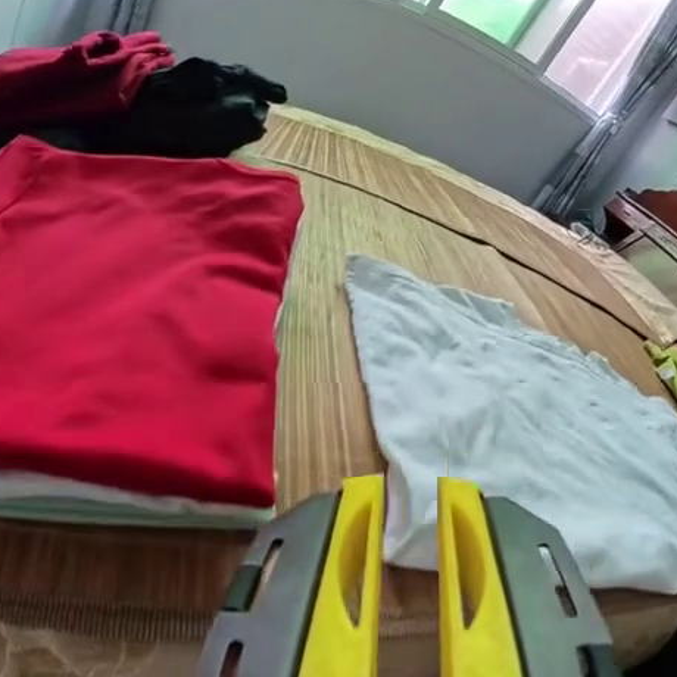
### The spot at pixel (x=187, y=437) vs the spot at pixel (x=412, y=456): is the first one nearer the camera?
yes

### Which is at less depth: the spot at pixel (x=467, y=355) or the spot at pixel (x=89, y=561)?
the spot at pixel (x=89, y=561)

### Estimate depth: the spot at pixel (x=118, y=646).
approx. 17.3 centimeters

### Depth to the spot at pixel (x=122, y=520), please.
approx. 21.9 centimeters

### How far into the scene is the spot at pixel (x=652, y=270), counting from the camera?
approx. 203.2 centimeters

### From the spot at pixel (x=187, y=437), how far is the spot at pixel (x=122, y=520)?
approx. 6.7 centimeters

